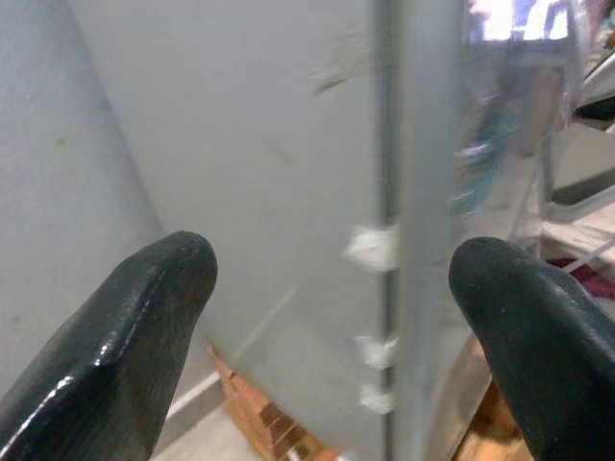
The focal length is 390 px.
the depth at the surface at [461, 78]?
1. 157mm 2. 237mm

2. 237mm

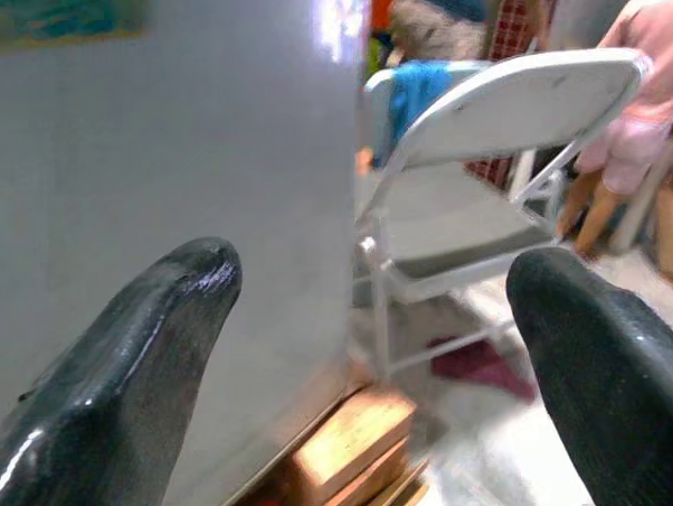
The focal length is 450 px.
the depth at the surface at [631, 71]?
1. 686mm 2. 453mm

1. 686mm

